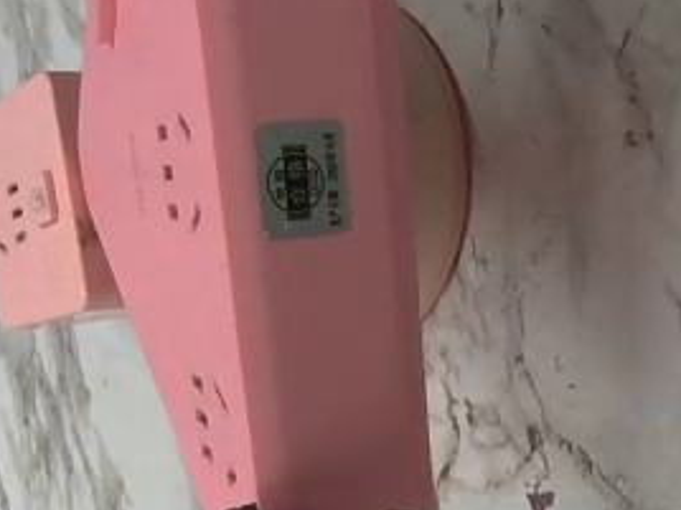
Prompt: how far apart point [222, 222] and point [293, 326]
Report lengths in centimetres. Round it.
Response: roughly 2 centimetres

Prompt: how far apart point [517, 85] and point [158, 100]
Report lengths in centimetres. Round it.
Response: roughly 11 centimetres

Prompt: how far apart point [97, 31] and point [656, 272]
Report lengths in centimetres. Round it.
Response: roughly 13 centimetres

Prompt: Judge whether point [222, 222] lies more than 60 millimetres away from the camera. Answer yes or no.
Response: yes

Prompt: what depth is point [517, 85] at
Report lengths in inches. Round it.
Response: roughly 10 inches

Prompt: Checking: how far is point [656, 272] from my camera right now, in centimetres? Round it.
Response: roughly 22 centimetres

